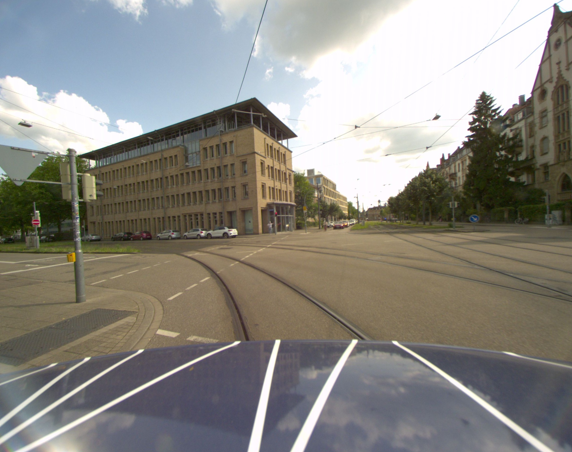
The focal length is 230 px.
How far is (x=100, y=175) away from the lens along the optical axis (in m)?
45.3

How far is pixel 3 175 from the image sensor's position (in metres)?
4.02

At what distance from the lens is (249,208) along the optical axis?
31441 mm

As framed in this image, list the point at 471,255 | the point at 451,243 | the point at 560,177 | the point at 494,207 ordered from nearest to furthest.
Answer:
the point at 471,255 < the point at 451,243 < the point at 560,177 < the point at 494,207

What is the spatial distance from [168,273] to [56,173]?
469 cm

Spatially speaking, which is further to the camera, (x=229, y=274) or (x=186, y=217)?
(x=186, y=217)

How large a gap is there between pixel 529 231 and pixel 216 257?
2594cm

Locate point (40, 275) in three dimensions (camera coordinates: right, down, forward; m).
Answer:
(-10.49, 2.12, 9.32)

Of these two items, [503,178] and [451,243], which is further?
[503,178]

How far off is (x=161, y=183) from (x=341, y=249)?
121ft

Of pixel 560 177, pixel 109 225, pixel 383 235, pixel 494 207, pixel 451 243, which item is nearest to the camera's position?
pixel 451 243

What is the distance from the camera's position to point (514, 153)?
39.1 meters

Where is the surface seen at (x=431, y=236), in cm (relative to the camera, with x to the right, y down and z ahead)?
(1152, 81, 1859)

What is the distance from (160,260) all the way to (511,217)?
42.4 metres

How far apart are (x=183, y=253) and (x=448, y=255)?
14.0 metres

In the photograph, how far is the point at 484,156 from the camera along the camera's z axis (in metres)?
35.7

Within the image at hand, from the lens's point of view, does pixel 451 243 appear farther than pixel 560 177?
No

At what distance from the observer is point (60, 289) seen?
6.72 meters

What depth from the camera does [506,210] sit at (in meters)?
31.4

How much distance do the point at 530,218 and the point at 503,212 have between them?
17.3 ft

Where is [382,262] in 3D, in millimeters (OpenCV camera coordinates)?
(3601, 1364, 8774)

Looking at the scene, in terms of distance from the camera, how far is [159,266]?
1002 centimetres

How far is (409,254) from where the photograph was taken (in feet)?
33.9
